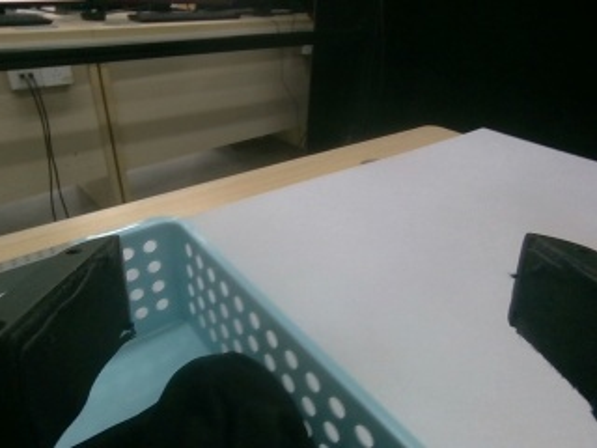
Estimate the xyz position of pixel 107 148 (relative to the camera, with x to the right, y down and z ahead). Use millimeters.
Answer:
(-662, -261, 1361)

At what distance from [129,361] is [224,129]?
4.929ft

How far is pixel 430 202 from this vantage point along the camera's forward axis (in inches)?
18.73

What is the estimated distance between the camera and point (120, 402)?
0.233m

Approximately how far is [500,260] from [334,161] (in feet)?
0.961

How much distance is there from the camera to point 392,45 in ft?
4.652

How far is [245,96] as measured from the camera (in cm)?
166.5

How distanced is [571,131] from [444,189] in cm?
62.7

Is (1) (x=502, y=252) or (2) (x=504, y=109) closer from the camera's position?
(1) (x=502, y=252)

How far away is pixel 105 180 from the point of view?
4.663ft

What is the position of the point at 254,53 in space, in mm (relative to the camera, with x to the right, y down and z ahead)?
(-178, -682, 1608)

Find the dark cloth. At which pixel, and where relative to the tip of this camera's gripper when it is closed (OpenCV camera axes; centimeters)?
(217,400), offset (-3.8, 6.8, 5.6)

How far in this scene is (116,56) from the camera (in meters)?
0.941

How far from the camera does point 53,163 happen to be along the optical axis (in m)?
1.253

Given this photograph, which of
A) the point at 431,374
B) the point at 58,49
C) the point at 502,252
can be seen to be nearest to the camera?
the point at 431,374

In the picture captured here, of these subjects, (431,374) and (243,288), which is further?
(431,374)

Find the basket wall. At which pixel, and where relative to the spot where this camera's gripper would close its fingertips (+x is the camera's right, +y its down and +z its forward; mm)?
(241, 299), offset (-33, 31, 94)

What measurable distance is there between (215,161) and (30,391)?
6.274 ft

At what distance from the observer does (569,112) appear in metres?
0.927
